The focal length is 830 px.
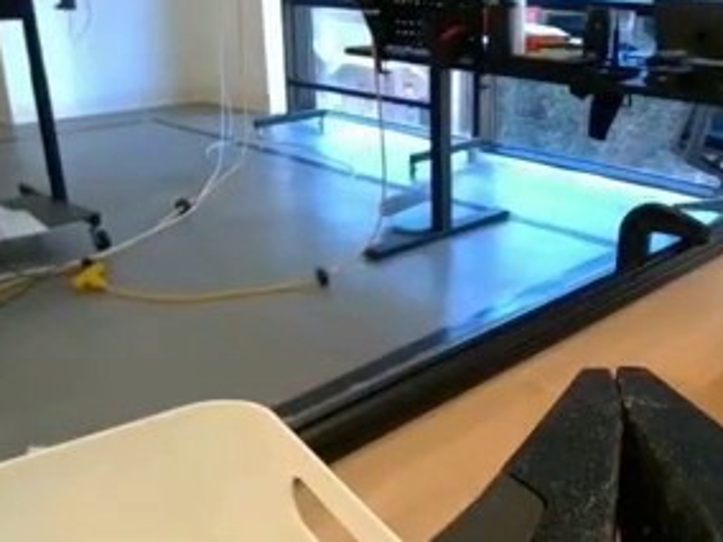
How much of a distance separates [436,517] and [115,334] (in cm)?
237.2

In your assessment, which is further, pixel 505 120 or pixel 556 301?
pixel 505 120

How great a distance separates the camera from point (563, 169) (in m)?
4.165

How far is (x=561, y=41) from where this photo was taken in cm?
256.2

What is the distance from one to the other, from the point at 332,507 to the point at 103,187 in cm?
392.3

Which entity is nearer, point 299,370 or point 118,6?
point 299,370

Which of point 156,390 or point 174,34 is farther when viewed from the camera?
point 174,34

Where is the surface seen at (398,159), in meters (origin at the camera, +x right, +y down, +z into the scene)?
(0.200, -0.564, 4.200)

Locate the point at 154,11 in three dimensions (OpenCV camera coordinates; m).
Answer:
(-1.122, -1.450, 4.881)

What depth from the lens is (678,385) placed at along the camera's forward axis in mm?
469

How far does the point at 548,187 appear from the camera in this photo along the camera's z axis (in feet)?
12.884

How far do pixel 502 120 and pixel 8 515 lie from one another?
4.256 meters

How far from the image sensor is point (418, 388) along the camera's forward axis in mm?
465

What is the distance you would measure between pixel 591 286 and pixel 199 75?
15.765 ft

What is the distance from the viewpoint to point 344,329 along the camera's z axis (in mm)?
2558

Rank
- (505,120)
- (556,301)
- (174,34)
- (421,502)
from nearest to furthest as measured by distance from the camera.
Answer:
(421,502), (556,301), (505,120), (174,34)

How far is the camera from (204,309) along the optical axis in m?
2.756

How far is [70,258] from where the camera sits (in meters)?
3.220

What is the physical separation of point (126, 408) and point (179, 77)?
10.722 ft

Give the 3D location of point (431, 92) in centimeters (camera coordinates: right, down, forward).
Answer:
(27.0, -67.1, 310.7)

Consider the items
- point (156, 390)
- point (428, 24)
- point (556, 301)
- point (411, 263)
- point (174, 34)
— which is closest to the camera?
point (556, 301)

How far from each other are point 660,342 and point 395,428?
0.639 feet

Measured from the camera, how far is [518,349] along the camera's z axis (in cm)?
51.1
